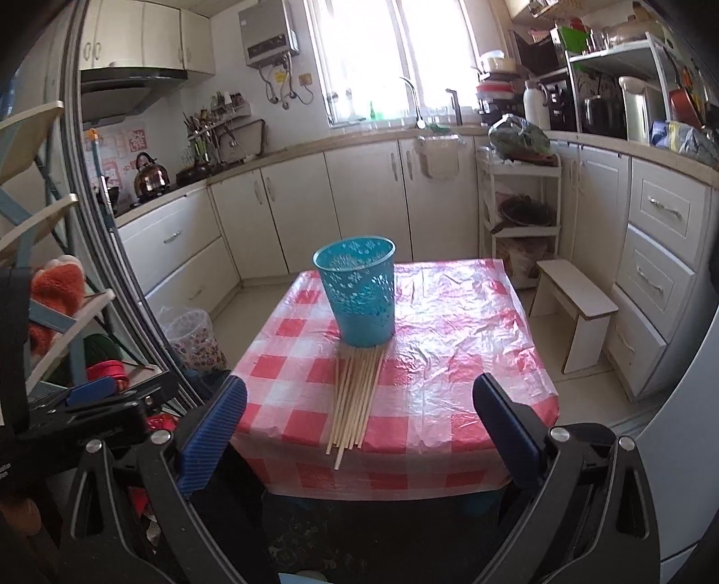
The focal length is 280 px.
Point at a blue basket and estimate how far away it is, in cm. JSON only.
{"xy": [368, 282], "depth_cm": 39.4}
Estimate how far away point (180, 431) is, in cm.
7.3
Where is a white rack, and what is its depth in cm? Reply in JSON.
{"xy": [490, 167], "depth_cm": 92.1}
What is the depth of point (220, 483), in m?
0.314
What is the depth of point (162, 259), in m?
1.073
